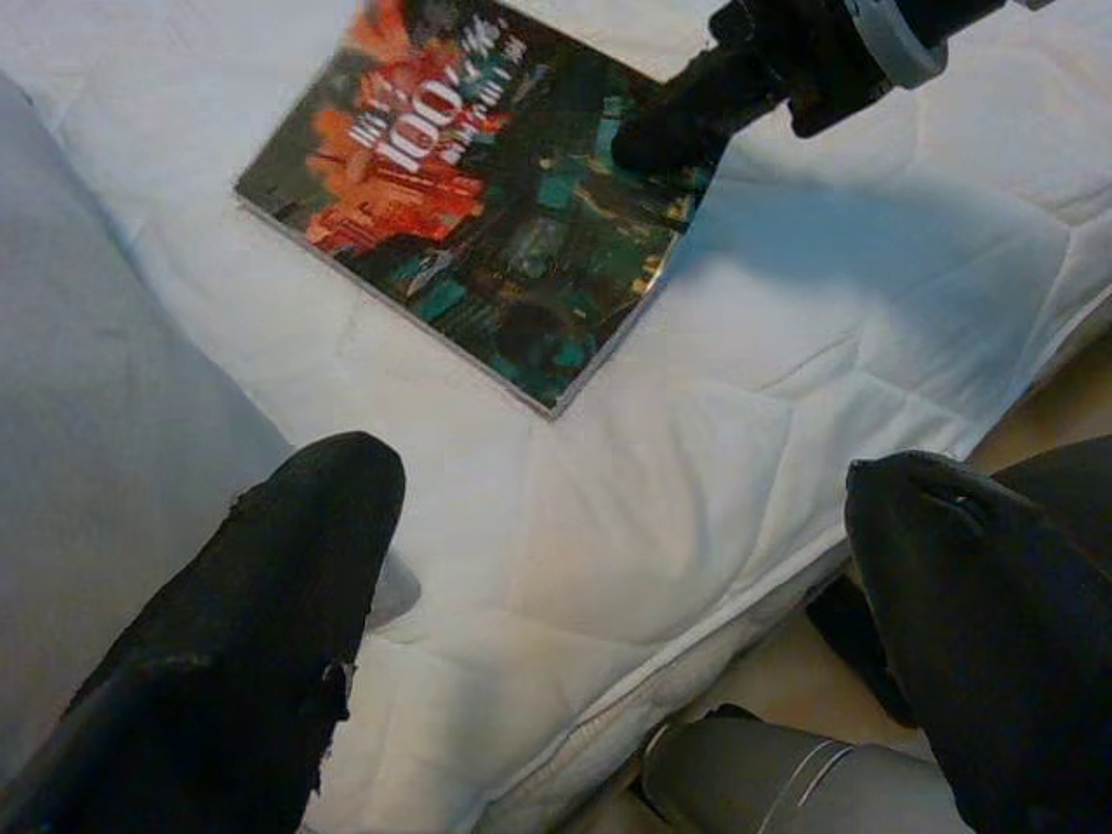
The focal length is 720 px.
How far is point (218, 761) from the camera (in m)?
0.060
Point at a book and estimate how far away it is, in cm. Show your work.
Position in the image: (442, 165)
Endpoints: (396, 308), (582, 44)
Size in pixels = √((582 - 396)² + (308 - 44)²) = 323 px
Actual size ≈ 15.8 cm
Depth = focal length × actual size / size in pixels = 720 × 15.8 / 323 = 35.2 cm
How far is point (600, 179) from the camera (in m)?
0.334
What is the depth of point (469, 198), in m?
0.346
